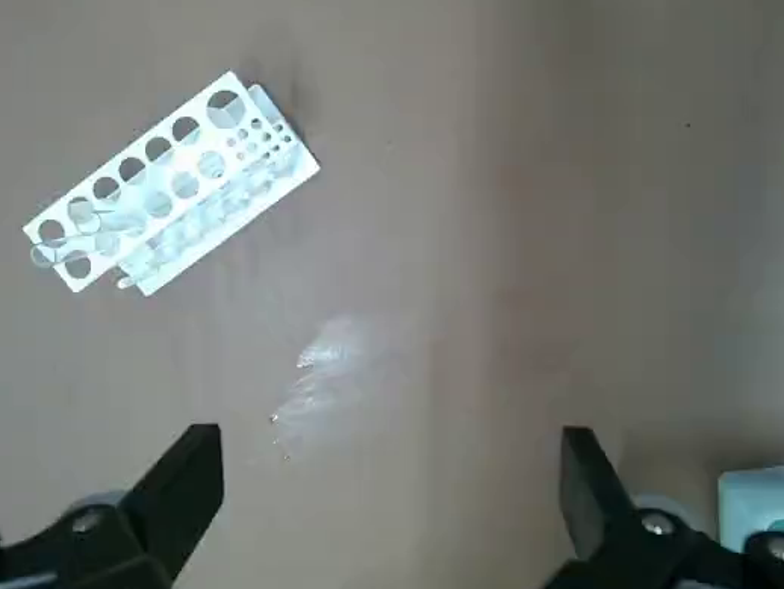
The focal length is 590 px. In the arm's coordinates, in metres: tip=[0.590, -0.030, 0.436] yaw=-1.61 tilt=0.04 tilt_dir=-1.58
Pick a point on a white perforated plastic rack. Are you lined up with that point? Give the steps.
White perforated plastic rack: pixel (214, 165)
Going straight down, the gripper lands at: (410, 242)
Gap right in the picture ≈ -0.159 m
Gap up in the picture ≈ 0.075 m
Picture right, in the arm's axes = (cos(yaw), sin(yaw)) = (cos(-1.61), sin(-1.61)) = (-0.039, -0.999)
Picture up, in the arm's axes = (-sin(yaw), cos(yaw)) = (0.999, -0.039)
Move = gap right × picture right + gap up × picture up = -0.159 × (-0.039, -0.999) + 0.075 × (0.999, -0.039) = (0.081, 0.156) m
New position = tip + move = (0.590, -0.030) + (0.081, 0.156) = (0.671, 0.126) m
Length of the move = √(0.081² + 0.156²) = 0.176 m
Lined up (within 0.02 m)? 0.176 ≥ 0.02, so no
